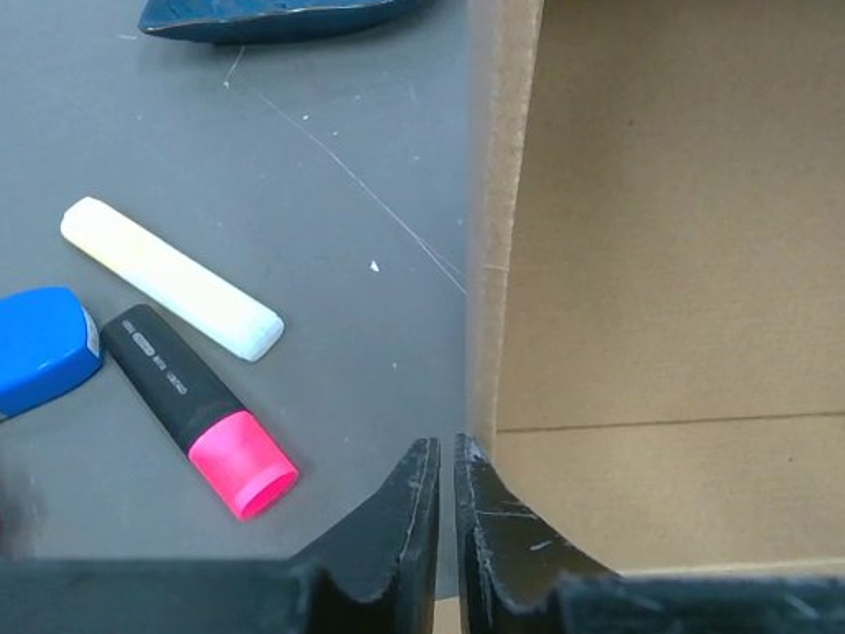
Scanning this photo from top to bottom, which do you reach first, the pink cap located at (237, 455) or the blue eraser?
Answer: the blue eraser
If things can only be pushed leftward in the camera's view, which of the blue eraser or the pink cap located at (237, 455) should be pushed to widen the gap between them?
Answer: the blue eraser
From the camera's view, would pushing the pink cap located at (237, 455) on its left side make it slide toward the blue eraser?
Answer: no
